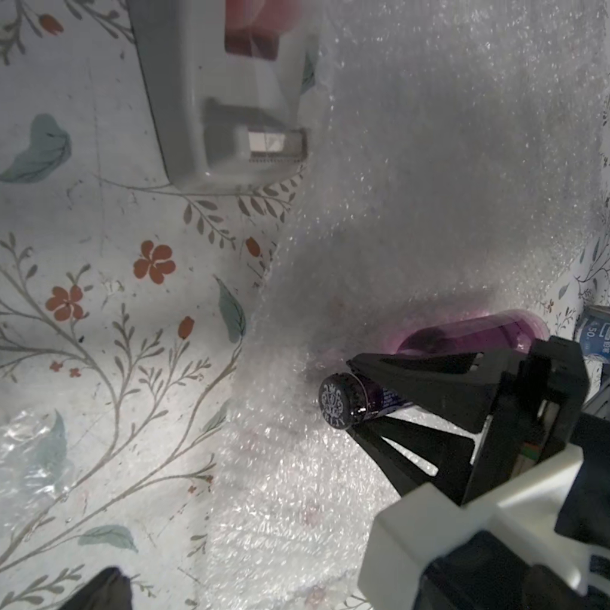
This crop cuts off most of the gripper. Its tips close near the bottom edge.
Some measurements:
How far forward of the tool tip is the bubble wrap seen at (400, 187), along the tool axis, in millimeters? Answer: 212 mm.
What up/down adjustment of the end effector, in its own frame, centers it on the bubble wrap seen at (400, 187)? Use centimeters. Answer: Up by 6.3 cm.
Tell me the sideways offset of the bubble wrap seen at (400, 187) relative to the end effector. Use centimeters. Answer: Right by 5.1 cm.
